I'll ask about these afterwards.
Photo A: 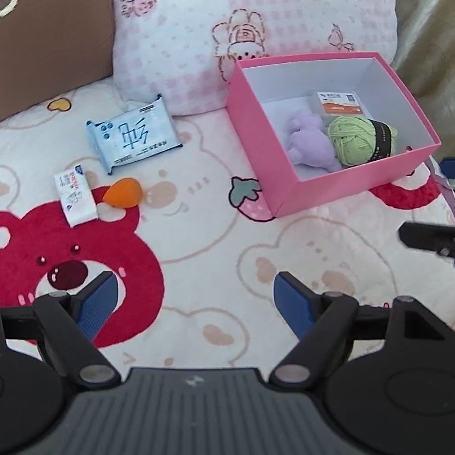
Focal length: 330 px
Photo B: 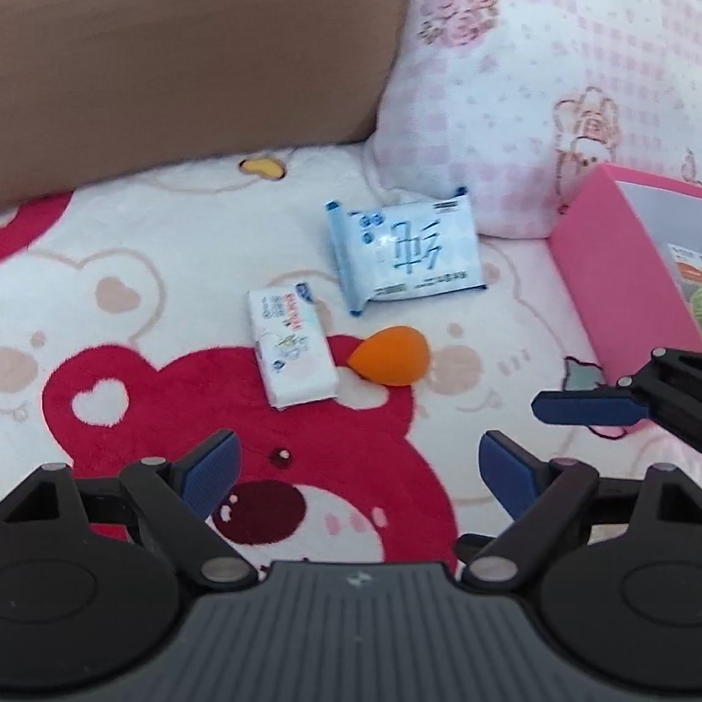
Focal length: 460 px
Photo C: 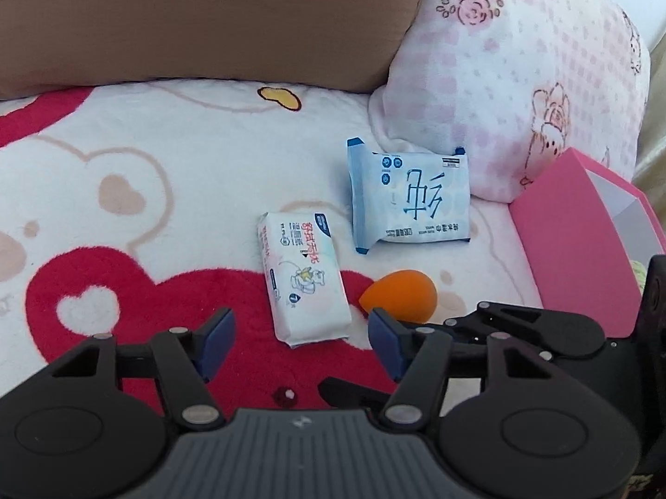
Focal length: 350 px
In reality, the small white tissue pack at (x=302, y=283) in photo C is 45 millimeters wide.
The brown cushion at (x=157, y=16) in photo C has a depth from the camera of 206 millimeters.
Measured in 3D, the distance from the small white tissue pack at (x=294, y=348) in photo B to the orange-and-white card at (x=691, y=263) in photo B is 440 millimeters.
